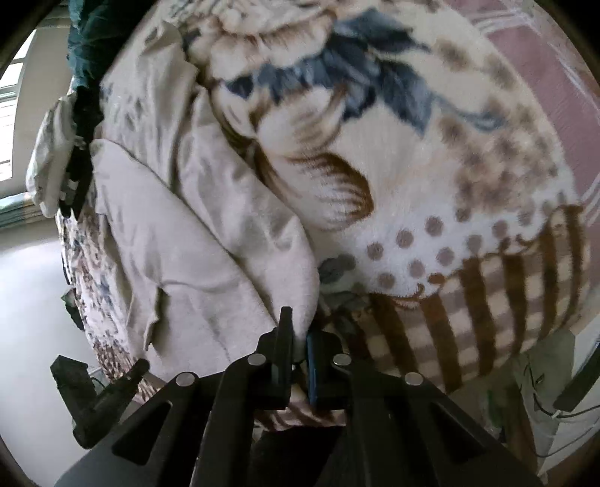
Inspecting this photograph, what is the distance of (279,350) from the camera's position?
0.087 meters

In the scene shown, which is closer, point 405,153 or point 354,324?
point 405,153

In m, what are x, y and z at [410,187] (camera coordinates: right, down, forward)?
(0.067, -0.039, 0.125)

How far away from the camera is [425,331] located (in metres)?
0.137

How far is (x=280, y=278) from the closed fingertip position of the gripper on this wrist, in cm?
3.7

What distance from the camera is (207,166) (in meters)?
0.175

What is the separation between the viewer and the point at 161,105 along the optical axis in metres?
0.180

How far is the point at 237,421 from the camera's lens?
0.049 metres

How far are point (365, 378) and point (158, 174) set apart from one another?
0.259m

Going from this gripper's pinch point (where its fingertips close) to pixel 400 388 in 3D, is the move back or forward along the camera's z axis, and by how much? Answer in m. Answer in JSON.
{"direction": "back", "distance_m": 0.066}

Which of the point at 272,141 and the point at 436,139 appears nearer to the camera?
the point at 436,139

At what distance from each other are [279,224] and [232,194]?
0.155 feet

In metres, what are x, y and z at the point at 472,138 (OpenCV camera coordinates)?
(0.106, -0.070, 0.099)

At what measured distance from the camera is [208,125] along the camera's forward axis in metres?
0.174

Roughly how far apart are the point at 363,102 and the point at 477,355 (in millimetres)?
195

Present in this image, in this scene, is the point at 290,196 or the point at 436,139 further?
the point at 290,196

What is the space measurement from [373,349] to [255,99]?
0.217m

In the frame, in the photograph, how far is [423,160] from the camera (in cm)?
11.7

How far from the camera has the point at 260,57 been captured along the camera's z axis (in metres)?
0.148

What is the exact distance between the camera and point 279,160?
15.8 centimetres

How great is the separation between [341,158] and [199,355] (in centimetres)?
23.9

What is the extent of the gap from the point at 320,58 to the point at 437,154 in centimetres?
11.1

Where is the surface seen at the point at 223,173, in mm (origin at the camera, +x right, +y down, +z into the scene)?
(-61, -64, 171)

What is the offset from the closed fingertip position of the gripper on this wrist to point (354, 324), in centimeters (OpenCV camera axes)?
(3.9, 1.6, 3.1)

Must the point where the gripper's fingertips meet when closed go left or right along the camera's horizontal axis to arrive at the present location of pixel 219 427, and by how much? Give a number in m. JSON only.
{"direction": "left", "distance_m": 0.022}
